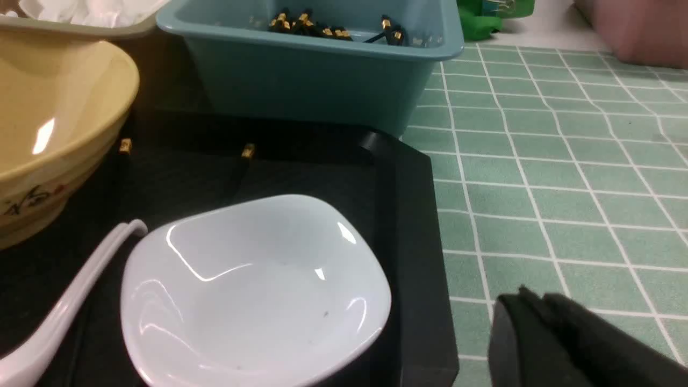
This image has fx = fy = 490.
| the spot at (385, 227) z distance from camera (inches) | 13 |
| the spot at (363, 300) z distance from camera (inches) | 10 |
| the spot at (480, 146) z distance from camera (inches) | 18 |
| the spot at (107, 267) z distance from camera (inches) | 12 |
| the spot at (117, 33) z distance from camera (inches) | 14 |
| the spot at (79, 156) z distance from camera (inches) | 11 |
